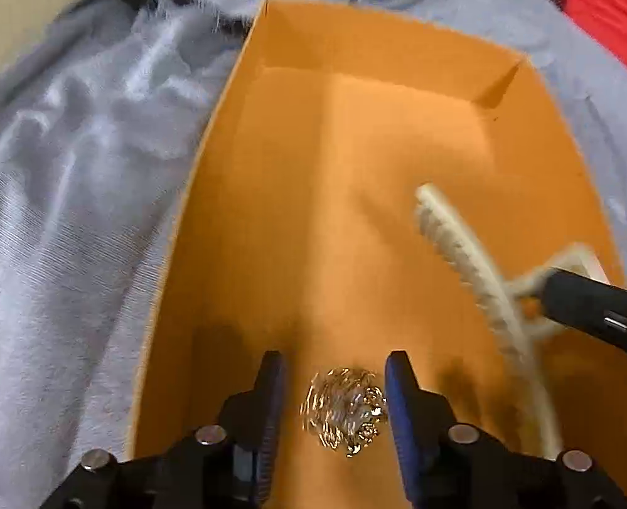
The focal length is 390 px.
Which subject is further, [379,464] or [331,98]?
[331,98]

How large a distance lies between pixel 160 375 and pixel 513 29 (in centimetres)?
58.2

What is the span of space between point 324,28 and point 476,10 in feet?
1.112

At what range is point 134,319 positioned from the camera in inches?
6.57

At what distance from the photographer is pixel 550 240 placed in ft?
0.632

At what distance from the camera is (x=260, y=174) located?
0.211 meters

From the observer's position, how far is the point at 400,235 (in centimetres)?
20.2

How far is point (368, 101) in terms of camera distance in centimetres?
26.0

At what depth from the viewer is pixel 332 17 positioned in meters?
0.234

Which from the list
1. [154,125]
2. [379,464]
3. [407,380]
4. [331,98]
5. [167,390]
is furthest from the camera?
[331,98]

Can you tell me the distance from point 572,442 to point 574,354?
45mm

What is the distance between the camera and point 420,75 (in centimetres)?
26.8

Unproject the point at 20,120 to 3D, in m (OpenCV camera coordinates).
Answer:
(-0.220, -0.100, 0.214)

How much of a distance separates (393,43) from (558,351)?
0.757 ft

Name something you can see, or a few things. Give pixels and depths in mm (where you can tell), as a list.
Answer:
- tangled chain (346, 410)
- orange box (383, 134): 243 mm

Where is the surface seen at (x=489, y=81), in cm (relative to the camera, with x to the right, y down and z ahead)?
(13.8, -13.8, 26.1)

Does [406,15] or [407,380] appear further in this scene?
[406,15]

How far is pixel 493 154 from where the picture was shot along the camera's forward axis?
0.252 m
